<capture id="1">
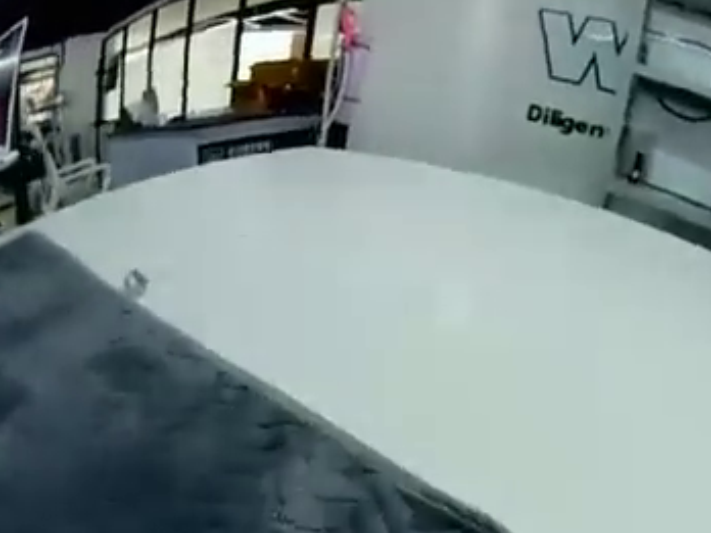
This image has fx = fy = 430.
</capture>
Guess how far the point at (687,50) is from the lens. The point at (687,50) is at a depth of 55.8 inches.
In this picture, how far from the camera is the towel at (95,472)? The towel at (95,472) lies at roughly 6.4 inches from the camera.
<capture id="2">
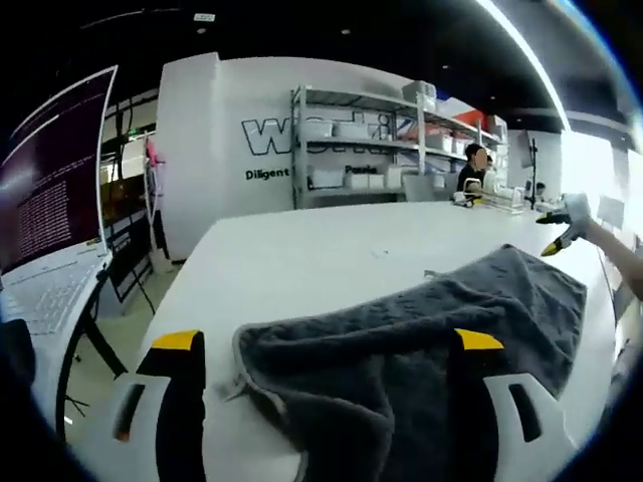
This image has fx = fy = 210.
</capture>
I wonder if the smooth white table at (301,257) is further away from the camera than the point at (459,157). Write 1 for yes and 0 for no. 0
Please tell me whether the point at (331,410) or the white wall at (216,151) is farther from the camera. Of the point at (331,410) and the white wall at (216,151), the one sitting further away is the white wall at (216,151).
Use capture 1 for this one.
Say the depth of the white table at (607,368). Looking through the camera, the white table at (607,368) is about 10.3 inches away.
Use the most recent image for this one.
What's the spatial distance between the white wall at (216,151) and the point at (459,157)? The Euclidean distance from the white wall at (216,151) to the point at (459,157) measures 133.3 inches.
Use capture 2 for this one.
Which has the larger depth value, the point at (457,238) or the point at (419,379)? Out of the point at (457,238) and the point at (419,379), the one further from the camera is the point at (457,238).
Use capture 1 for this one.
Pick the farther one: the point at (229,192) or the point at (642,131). Depth comparison of the point at (229,192) and the point at (642,131): the farther is the point at (642,131).
